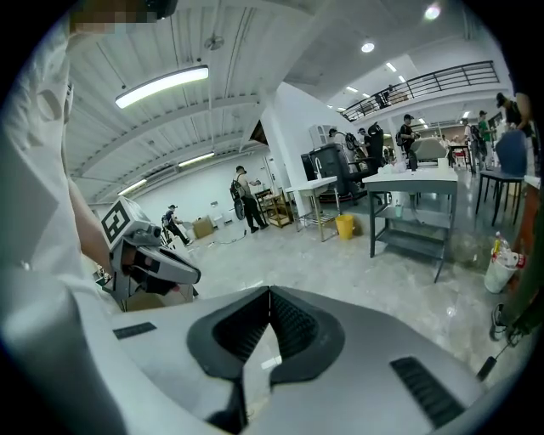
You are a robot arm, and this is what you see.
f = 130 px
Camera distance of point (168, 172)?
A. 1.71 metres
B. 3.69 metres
B.
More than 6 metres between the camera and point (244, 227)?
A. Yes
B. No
B.
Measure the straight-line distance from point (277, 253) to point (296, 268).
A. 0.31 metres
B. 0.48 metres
B.
